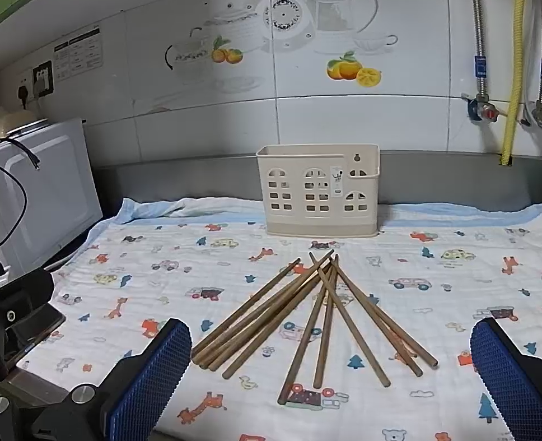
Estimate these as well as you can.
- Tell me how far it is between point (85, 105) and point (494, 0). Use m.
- It's about 0.924 m.
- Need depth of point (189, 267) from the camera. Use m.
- Point (189, 267) sits about 0.534 m away.
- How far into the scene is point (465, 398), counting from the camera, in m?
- It's about 0.248 m away.
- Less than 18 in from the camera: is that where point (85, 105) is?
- No.
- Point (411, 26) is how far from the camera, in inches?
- It's about 20.4 in away.
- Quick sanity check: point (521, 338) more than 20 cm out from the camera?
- Yes.
